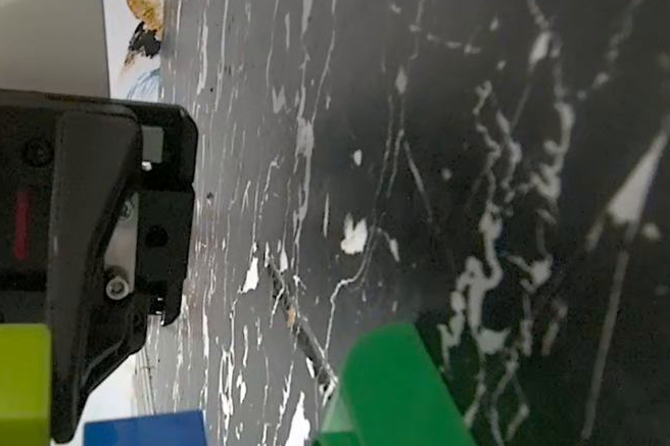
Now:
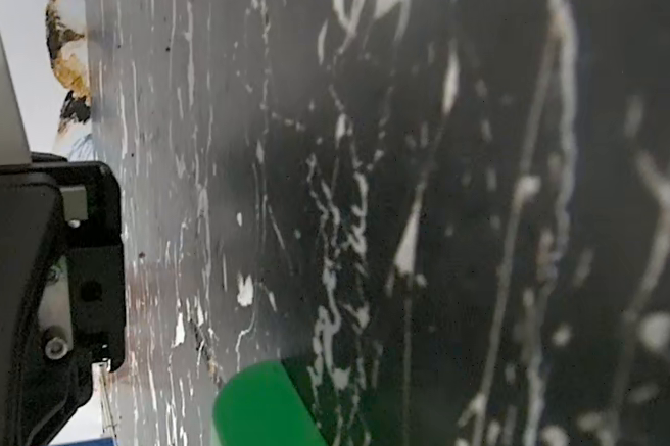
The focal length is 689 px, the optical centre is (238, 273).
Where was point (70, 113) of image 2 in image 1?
[139, 46]
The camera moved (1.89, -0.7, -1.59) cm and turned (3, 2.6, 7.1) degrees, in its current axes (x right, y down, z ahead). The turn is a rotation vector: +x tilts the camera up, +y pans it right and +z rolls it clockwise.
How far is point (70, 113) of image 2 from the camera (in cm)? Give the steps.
Same point in image 1: (139, 46)
Lens distortion: small, but non-square pixels can throw off triangulation
Depth ≈ 65.8 cm
